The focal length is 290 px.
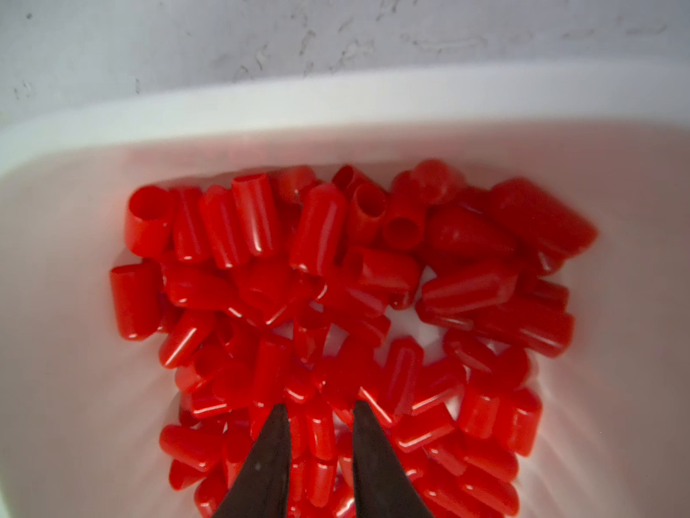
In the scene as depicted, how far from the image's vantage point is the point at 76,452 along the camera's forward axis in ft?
0.262

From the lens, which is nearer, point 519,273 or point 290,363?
point 519,273

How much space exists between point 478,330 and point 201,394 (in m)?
0.104

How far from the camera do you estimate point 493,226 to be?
8.4 centimetres

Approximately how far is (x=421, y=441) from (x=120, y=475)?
0.108m

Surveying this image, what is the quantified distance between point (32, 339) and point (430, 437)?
0.128m

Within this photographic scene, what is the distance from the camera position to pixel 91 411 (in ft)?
0.275

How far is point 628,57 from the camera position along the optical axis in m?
0.089

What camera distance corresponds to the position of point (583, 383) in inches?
3.70

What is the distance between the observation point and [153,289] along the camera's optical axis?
90 millimetres

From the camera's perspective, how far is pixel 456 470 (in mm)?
118

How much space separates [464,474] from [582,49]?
0.139 metres

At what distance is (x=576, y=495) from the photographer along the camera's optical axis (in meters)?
0.099

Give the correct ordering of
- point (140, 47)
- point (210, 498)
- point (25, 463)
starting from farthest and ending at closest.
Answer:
point (210, 498)
point (140, 47)
point (25, 463)

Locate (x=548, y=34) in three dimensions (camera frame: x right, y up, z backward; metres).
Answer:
(0.058, 0.060, -0.089)

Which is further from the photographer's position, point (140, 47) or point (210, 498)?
point (210, 498)

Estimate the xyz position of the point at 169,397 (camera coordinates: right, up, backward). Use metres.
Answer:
(-0.074, -0.054, -0.117)
